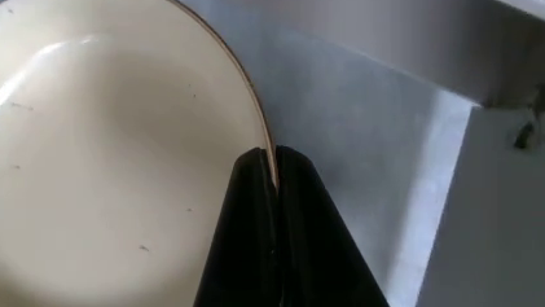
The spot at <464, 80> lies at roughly 0.525 metres from the camera.
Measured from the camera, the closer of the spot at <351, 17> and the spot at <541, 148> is the spot at <541, 148>.
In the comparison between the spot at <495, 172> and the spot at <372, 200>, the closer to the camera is the spot at <495, 172>.
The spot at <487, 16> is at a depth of 0.501 metres.
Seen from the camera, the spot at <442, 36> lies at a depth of 0.517 metres.
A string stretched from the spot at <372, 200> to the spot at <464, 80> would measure 0.222 metres.
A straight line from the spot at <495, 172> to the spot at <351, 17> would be 0.240 metres long.
